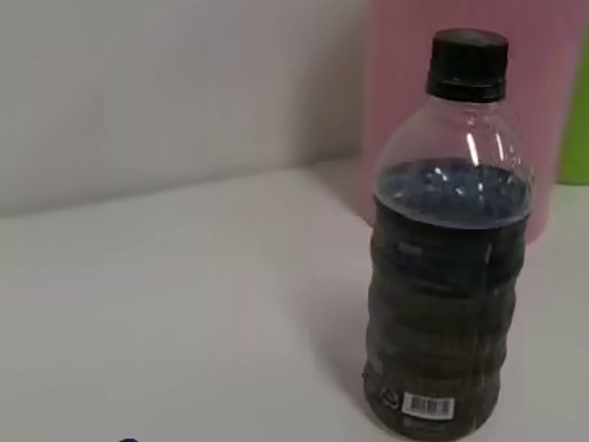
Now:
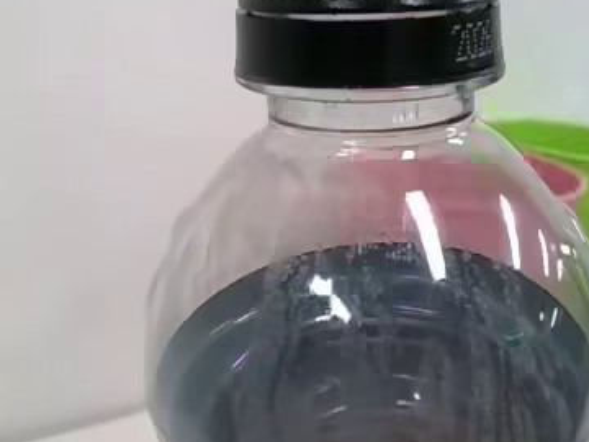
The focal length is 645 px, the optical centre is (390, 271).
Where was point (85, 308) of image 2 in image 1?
[134, 66]
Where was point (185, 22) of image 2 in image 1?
out of view
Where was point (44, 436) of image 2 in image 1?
[106, 196]
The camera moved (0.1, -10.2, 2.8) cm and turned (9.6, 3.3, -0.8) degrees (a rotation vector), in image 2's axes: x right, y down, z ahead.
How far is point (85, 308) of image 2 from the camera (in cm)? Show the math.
Same point in image 1: (134, 66)
Lens distortion: small
With the camera's turn undone = (134, 66) rotated by (-9.6, -3.3, 0.8) degrees = (103, 173)
Shift in y = 173 - 308 = -135 px
Pixels from centre = 173 - 271 = -98 px
Depth = (focal length * move down - pixels from centre * move ahead) / shift = (645 * (-10.2) - (-98) * 2.8) / (-135) = (-6579 - (-274.4)) / (-135) = -6304.6 / (-135) = 46.7 cm
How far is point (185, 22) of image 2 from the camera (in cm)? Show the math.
Same point in image 1: out of view, so can't triangulate
Depth by eye: about 42.5 cm
